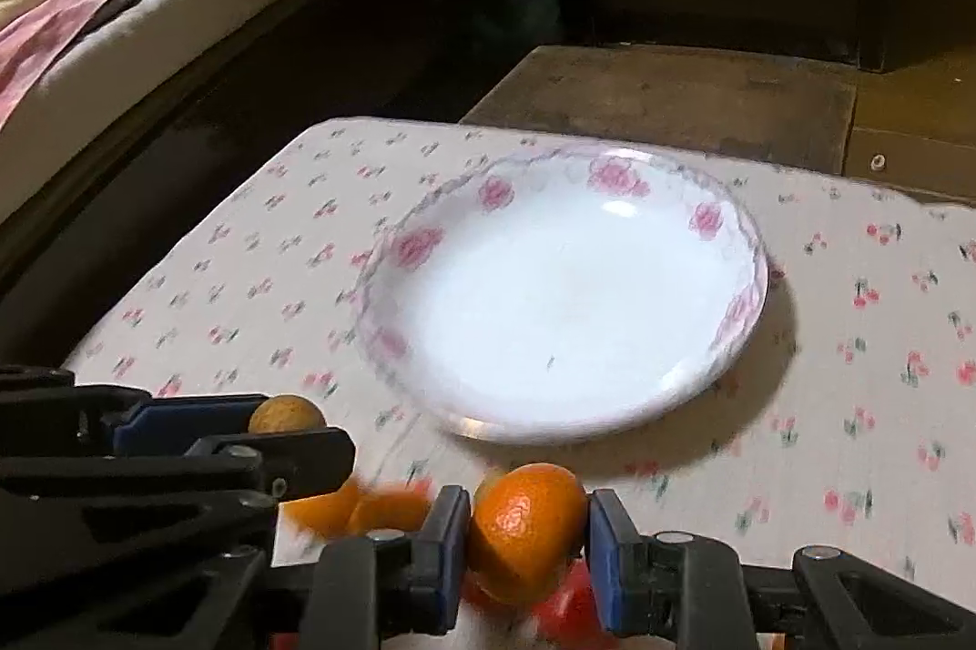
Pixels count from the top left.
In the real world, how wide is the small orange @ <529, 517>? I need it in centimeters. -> 2.2 cm
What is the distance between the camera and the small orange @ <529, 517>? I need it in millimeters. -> 131 mm
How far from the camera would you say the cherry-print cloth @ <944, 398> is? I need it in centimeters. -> 25.5 cm
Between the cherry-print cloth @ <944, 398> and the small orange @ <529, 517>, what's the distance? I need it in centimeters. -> 22.1 cm
